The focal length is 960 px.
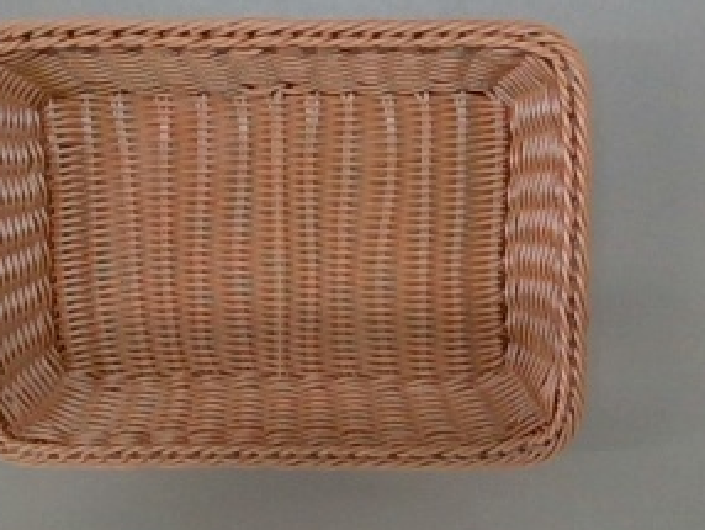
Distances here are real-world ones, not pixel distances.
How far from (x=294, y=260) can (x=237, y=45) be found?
5.46 inches

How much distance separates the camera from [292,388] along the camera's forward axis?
0.58 meters

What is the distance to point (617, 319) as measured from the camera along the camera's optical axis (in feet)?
1.92

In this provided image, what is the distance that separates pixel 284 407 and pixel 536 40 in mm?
254

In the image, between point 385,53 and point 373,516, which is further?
point 373,516

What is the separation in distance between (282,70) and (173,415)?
210 millimetres

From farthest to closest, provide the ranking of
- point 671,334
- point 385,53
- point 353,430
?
point 671,334 → point 353,430 → point 385,53

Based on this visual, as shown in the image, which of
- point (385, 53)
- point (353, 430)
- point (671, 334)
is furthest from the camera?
point (671, 334)

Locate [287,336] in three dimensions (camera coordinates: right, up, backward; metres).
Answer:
(-0.040, -0.043, -0.586)

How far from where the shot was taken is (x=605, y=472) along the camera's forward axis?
60.4 cm

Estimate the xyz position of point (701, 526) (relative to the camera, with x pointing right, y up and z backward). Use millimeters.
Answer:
(221, -165, -609)

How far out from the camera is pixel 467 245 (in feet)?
1.88

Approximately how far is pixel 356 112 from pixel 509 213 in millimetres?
109

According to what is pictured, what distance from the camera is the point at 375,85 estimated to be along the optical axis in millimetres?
547

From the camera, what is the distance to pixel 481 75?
537 mm

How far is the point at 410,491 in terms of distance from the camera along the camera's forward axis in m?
0.61

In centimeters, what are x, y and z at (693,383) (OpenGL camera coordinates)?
(21.2, -7.3, -59.3)

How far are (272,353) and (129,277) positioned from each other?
9.8cm

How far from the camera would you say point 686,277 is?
581mm

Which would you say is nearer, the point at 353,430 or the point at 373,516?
the point at 353,430

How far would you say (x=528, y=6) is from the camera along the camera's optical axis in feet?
1.82

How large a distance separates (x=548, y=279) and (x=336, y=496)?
19.6 centimetres

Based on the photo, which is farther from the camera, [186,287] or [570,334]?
[186,287]
